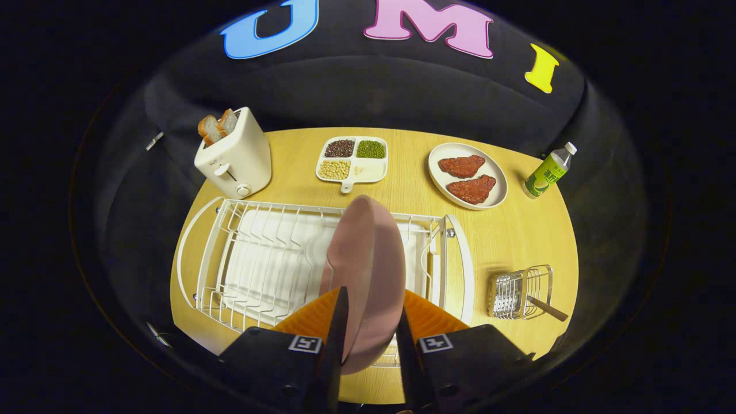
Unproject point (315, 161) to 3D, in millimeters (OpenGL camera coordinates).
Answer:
(-136, 144, -419)

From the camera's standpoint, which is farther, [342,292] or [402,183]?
[402,183]

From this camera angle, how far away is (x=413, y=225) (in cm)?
32.7

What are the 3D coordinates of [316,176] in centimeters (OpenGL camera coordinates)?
(-12.4, 9.7, -39.7)

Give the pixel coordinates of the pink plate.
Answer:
(368, 275)

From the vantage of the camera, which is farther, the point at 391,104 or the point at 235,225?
the point at 391,104

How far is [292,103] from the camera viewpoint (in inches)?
16.87

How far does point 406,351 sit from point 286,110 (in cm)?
65.0

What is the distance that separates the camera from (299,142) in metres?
0.46

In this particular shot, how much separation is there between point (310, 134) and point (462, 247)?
1.649 ft

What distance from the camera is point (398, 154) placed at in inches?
16.99

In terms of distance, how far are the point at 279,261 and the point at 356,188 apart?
221 millimetres

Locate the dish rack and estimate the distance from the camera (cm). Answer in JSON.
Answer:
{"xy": [259, 258], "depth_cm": 29.2}

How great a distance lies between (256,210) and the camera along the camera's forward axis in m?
0.33

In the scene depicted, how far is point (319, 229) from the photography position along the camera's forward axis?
0.32m

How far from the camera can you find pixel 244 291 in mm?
259

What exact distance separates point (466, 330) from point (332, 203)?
33.6 centimetres

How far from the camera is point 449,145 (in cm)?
41.6

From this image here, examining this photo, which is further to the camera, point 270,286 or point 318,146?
point 318,146
